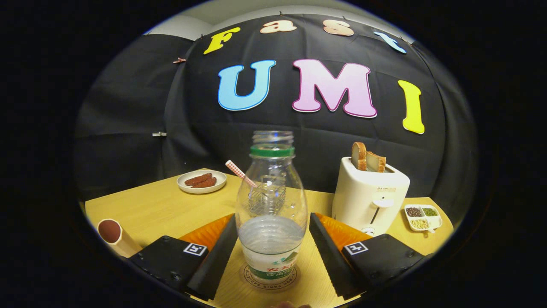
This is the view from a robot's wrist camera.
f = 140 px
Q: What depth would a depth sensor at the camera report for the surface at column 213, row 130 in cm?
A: 67 cm
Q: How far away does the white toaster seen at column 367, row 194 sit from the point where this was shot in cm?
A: 16 cm
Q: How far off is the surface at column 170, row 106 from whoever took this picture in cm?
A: 79 cm
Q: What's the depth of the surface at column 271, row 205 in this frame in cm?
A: 10 cm
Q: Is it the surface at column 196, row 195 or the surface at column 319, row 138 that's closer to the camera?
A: the surface at column 196, row 195
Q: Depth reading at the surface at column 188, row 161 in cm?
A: 81 cm
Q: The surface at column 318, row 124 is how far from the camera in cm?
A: 49 cm
